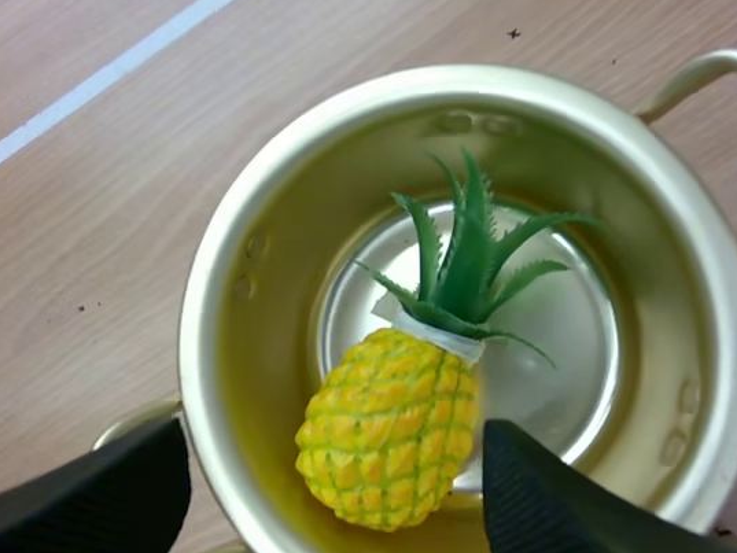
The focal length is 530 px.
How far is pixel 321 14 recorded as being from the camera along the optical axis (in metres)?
0.26

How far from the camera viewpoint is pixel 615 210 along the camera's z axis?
16.6cm

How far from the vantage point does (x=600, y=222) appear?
0.18 m

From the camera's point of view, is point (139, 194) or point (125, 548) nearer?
point (125, 548)

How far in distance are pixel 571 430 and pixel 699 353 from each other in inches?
2.88

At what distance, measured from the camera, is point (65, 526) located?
7.6 cm

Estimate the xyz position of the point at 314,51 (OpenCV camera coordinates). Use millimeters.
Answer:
(-25, -107, 258)

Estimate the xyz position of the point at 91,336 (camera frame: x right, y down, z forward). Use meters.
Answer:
(-0.136, 0.030, 0.265)

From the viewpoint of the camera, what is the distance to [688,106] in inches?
8.15

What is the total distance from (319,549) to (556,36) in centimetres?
21.9

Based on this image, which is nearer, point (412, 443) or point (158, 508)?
point (158, 508)

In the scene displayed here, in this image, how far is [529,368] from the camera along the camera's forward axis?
205mm

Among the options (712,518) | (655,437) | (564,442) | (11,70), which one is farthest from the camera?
(11,70)

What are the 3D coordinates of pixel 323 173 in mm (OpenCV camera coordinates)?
(-15, -35, 182)

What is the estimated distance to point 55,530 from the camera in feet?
0.24

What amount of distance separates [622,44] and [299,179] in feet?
0.49

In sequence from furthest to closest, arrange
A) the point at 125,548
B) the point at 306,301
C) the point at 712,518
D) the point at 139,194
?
the point at 139,194 → the point at 306,301 → the point at 712,518 → the point at 125,548

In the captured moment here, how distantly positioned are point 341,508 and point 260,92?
0.20m

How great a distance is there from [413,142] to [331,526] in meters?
0.13

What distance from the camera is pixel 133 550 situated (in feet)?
0.30

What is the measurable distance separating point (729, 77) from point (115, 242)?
28.3cm

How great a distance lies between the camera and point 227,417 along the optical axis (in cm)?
17.1
